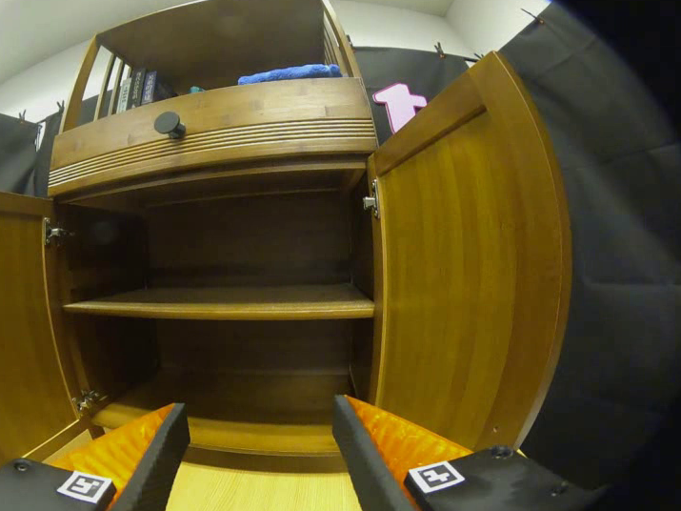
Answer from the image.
Check: the shoe cabinet at (220, 144) nearer than 0.6 metres to camera? Format: JSON
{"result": true}

Taking 1 metre as the threshold, is pixel (319, 277) beyond it from the camera? Format: JSON
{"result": false}

Which is the more distant of pixel (285, 258) and pixel (82, 350)? Format: JSON
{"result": "pixel (285, 258)"}

Pixel (315, 59): how much farther than pixel (69, 259) in m? No need to be exact. Format: JSON
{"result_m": 0.31}

Compute the depth of pixel (313, 102) in camera coordinates. Give it in m. No need to be exact. Format: JSON
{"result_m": 0.39}

Distance between pixel (313, 102) and the shoe cabinet at (220, 144) please
Give it in m. No need to be exact. Format: JSON
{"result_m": 0.15}

Work out how far pixel (224, 245) is from the camera's viewpoint. Give it in m. No need to be exact. Format: JSON
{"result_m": 0.72}

